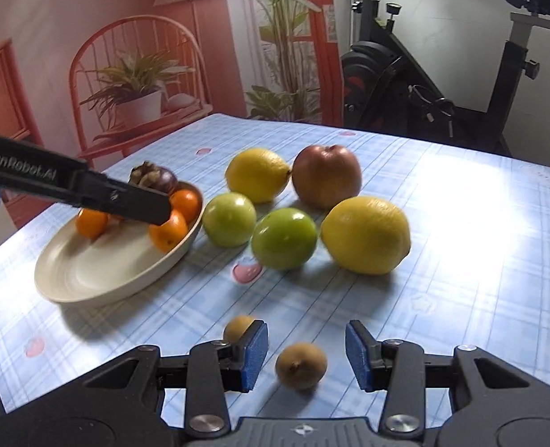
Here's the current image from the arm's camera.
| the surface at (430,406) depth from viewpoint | 13.9 cm. |
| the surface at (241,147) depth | 50.1 cm. |
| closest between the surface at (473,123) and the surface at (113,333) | The surface at (113,333). |
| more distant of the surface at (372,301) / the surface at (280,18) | The surface at (280,18). |
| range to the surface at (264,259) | 23.9 cm. |
